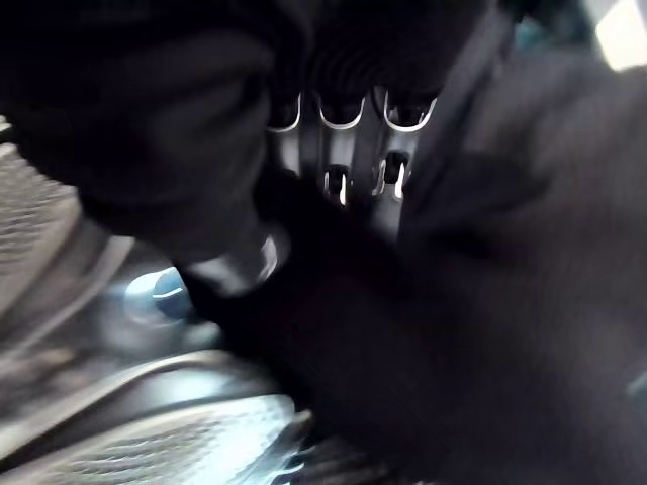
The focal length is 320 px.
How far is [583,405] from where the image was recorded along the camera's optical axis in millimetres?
90

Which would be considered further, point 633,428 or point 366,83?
point 633,428

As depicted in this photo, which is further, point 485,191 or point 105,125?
point 485,191

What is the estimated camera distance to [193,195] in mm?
68

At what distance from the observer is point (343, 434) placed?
0.311 ft

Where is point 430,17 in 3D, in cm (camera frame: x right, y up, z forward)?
(2.4, 4.8, 6.3)

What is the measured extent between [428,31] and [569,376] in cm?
9.9

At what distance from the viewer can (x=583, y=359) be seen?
0.10 meters

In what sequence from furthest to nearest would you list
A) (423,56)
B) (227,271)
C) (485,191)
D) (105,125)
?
(485,191) → (227,271) → (423,56) → (105,125)

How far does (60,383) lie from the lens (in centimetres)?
13.1

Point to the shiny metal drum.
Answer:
[153,434]

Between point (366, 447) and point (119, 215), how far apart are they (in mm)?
90

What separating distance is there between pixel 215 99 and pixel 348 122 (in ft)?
0.13

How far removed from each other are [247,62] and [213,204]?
3.0cm

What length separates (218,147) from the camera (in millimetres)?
61

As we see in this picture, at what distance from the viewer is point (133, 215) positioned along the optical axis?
6.4 centimetres

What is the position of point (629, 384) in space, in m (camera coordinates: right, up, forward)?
(0.097, -0.038, 0.094)

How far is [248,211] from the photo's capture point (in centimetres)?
7.7
